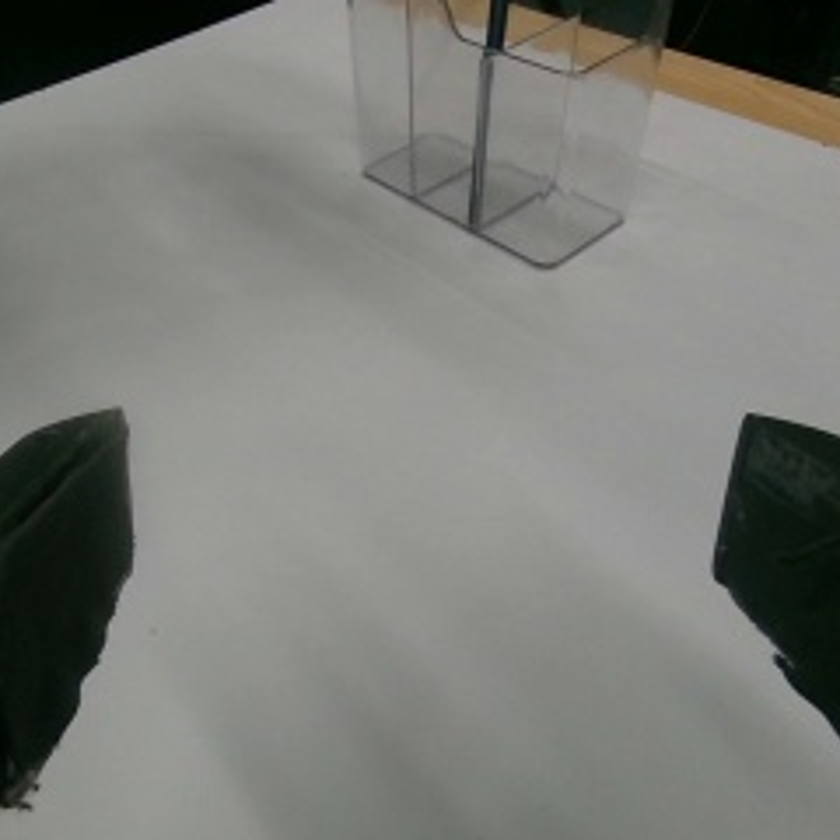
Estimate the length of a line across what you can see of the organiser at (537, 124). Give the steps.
Real span ≈ 13.3 cm
Edge pixels: (358, 134), (642, 134)
Span in the image = 642 − 358 = 284 px
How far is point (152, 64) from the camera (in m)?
0.514
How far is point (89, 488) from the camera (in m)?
0.079
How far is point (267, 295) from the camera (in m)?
0.334
